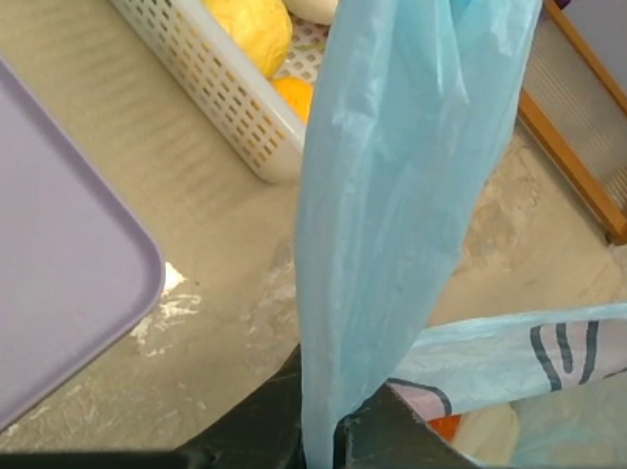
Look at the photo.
Has the point at (133, 175) got more than 20 centimeters of space between it and the camera? yes
Has the point at (307, 400) got more than 4 centimeters of space between it and the camera? yes
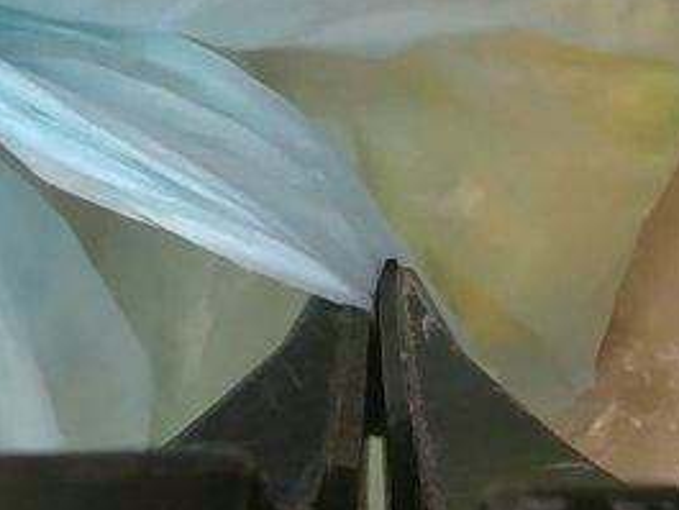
Has the point at (439, 129) got more than 9 centimeters of space between it and the camera? yes
Has the point at (639, 175) got more than 10 centimeters of space between it and the camera? yes
